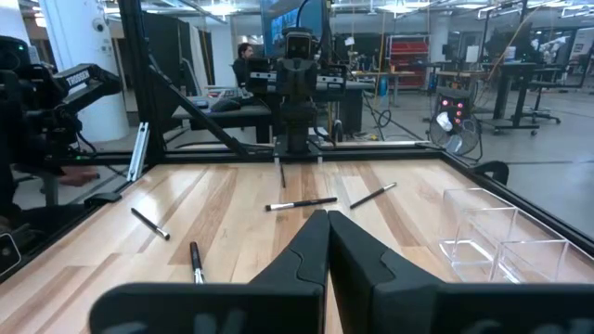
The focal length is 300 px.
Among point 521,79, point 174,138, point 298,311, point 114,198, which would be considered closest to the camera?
point 298,311

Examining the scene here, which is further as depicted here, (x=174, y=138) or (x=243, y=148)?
(x=174, y=138)

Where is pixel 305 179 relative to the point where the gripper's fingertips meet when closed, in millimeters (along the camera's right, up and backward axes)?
(6, -5, -537)

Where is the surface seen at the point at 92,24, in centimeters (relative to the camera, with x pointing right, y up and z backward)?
(-233.2, 163.2, -338.7)

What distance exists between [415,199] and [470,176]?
17.2 cm

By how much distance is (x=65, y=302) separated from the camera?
12.74 inches

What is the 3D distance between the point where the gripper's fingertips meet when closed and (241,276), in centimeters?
28.7

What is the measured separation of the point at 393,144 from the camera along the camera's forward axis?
838 millimetres

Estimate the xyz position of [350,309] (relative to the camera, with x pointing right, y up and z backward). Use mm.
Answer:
(13, -35, -75)

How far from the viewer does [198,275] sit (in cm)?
36.0

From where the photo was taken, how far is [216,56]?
434.0 centimetres

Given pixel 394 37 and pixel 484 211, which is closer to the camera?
pixel 484 211

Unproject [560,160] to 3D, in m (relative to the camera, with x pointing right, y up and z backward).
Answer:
(2.727, 0.077, -3.103)

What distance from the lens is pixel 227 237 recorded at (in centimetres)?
44.1

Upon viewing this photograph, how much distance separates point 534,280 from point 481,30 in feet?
15.767

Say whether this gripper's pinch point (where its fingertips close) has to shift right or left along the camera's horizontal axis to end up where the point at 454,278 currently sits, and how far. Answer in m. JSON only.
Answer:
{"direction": "right", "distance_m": 0.173}

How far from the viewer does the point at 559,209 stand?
2.193 meters

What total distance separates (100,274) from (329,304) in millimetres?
280

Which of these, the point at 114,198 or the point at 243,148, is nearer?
the point at 114,198

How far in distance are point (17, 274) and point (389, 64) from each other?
14.621 feet

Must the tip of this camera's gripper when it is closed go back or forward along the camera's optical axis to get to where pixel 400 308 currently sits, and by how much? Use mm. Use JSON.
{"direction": "back", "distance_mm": 62}

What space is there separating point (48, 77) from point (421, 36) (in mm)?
4392

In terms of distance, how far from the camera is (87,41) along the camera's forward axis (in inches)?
134.46

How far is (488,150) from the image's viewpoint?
11.221 feet

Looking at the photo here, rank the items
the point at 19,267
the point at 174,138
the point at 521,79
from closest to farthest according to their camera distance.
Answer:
the point at 19,267
the point at 174,138
the point at 521,79

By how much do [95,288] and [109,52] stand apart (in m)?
4.026

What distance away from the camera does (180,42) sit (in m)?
3.447
